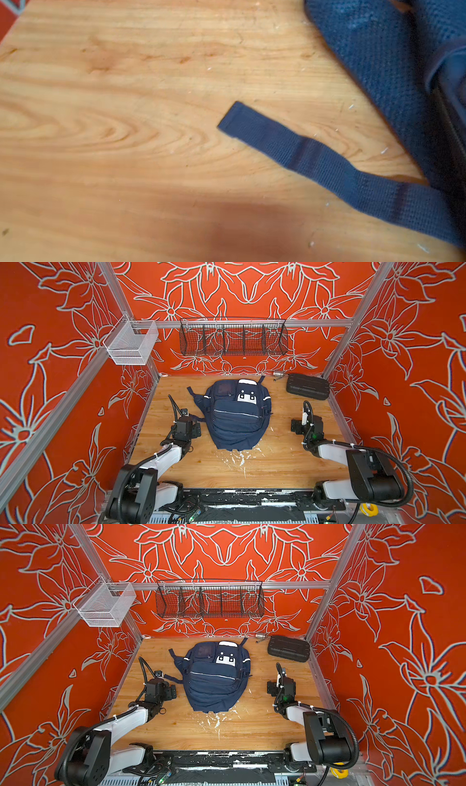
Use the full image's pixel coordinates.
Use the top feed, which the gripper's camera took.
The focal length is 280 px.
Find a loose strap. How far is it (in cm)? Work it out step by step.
Position in the image: (327, 172)
Opposite edges: (220, 121), (451, 224)
Span in pixels = √((451 - 220)² + (224 - 121)²) = 253 px
Physical span ≈ 14.9 cm
Distance from the camera = focal length × physical span / span in pixels = 280 × 14.9 / 253 = 16.5 cm
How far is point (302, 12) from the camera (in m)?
0.238
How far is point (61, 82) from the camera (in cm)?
22.8
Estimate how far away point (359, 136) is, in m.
0.186
